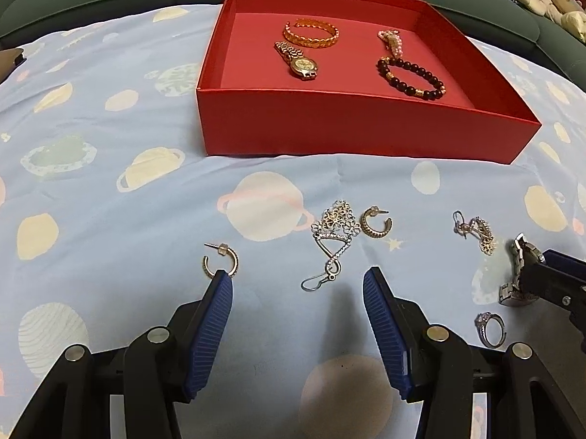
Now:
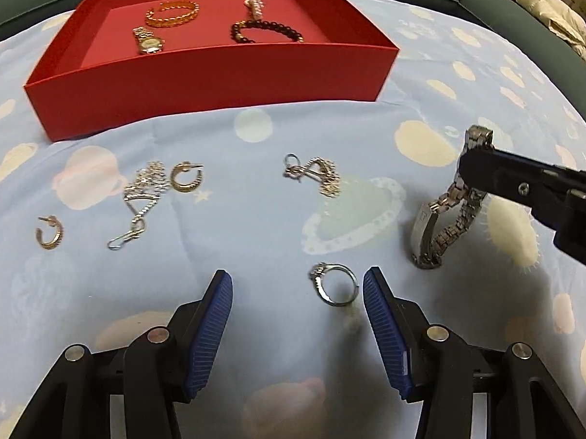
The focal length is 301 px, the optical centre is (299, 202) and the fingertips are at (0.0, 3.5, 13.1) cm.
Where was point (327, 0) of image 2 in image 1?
[463, 51]
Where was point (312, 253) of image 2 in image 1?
[478, 304]
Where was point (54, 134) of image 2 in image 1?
[213, 147]
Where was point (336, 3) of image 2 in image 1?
[474, 58]
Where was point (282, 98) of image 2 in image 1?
[442, 153]
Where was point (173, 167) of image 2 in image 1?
[363, 211]
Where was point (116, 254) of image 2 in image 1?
[310, 296]
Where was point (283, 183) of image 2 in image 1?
[454, 238]
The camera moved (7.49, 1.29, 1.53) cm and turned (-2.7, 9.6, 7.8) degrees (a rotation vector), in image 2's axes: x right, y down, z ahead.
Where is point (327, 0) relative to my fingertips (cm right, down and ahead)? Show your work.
In image 1: (463, 51)
Lens distortion: too large to triangulate
Depth ≈ 24.3 cm
Right of the camera ≈ 2.7 cm
Down from the camera ≈ -19.5 cm
Offset = (right, down, depth) − fingertips = (2.7, -19.5, 24.3) − (0.0, 3.5, 13.1) = (2.7, -23.0, 11.2) cm
If I closed now, would that point be between the fingertips? no
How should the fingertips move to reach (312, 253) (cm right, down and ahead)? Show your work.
In image 1: (478, 304)
Lens distortion: too large to triangulate
Depth ≈ 14.2 cm
Right of the camera = (x − centre x) × depth ÷ focal length = (312 − 299) × 14.2 ÷ 301 = 0.6 cm
Down from the camera = (y − centre y) × depth ÷ focal length = (253 − 202) × 14.2 ÷ 301 = 2.4 cm
Offset = (right, down, depth) − fingertips = (0.6, 2.4, 14.2) − (0.0, 3.5, 13.1) = (0.6, -1.1, 1.1) cm
If I closed now, would that point be between the fingertips? maybe
